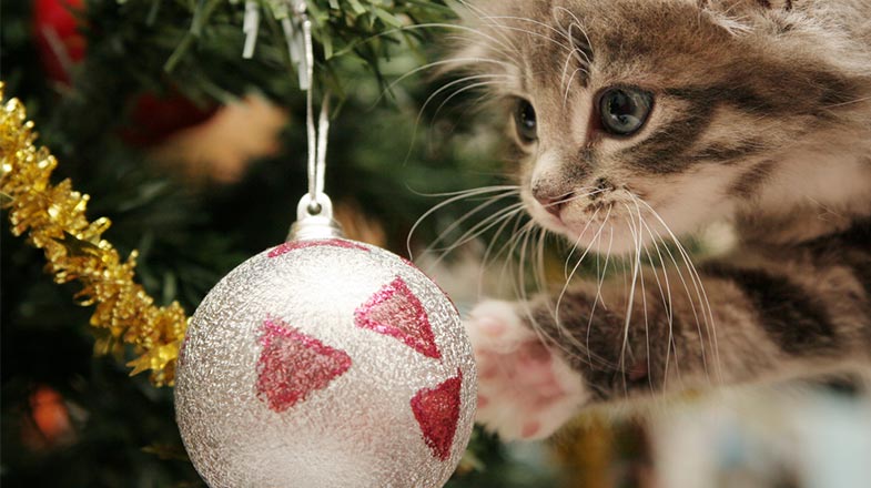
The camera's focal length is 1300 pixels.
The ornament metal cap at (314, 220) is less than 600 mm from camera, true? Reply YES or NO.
YES
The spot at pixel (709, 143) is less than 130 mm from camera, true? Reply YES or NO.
NO
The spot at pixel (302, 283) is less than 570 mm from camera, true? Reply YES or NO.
YES
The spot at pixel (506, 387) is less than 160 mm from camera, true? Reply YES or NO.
NO
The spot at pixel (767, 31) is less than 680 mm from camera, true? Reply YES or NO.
YES
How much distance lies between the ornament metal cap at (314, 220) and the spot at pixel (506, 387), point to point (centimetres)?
Roughly 9.3 cm in a straight line.
